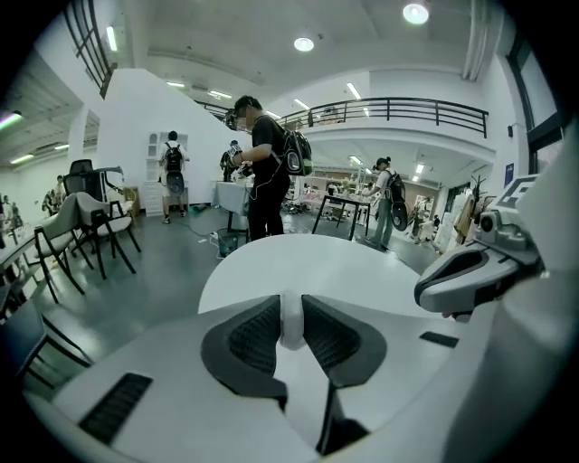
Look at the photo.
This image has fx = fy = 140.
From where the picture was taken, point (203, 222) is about 2.44 m away.
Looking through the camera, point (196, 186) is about 3.33 m away.
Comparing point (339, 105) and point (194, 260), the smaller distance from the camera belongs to point (194, 260).
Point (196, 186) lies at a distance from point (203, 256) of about 2.91 m.
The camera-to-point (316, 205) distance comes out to 4.91 m.
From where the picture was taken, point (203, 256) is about 1.41 m away.
